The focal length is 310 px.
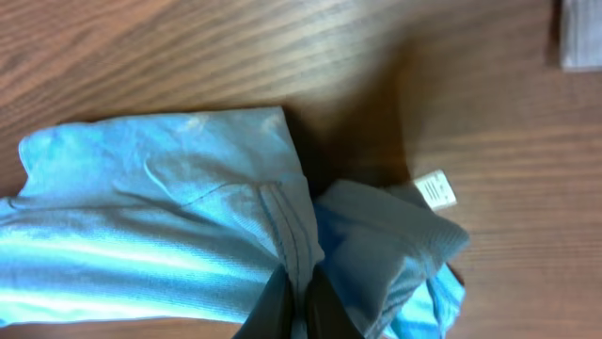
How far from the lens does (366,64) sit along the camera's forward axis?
180 millimetres

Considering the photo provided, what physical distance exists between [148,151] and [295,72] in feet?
0.39

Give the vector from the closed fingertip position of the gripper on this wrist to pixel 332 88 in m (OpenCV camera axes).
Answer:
(0.022, -0.085, 0.096)

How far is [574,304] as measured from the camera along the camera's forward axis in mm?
224

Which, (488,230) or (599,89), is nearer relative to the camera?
(599,89)

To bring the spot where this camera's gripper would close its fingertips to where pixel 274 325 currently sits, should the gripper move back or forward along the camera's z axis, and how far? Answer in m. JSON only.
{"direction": "back", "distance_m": 0.037}

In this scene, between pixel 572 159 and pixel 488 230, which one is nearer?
pixel 572 159

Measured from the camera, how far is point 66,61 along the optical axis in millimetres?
225

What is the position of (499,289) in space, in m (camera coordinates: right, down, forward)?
(0.155, 0.094, 0.233)

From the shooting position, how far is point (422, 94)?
18.1cm

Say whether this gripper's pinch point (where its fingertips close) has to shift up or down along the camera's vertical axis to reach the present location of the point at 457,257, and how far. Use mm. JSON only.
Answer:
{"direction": "down", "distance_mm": 32}

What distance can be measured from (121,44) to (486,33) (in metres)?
0.23

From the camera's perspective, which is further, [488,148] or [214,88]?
[214,88]

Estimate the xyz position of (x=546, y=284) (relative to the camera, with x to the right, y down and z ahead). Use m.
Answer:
(0.182, 0.085, 0.221)

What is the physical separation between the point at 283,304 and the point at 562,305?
0.27 m

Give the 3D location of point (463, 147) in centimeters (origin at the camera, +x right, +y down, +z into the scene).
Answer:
(10.3, -1.3, 19.0)

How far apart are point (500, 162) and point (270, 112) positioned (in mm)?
148

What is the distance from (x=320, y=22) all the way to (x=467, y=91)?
0.09m

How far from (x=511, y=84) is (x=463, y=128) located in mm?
33

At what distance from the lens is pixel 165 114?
8.83 inches

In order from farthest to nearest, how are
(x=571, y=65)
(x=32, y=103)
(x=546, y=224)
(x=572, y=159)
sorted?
(x=32, y=103), (x=546, y=224), (x=572, y=159), (x=571, y=65)

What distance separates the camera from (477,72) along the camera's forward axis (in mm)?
169

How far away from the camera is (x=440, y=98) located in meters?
0.18

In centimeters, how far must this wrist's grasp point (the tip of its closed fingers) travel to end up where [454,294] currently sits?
19.6

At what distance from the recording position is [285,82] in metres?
0.20

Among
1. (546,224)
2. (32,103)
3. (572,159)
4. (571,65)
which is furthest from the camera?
(32,103)

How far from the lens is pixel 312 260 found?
95 mm
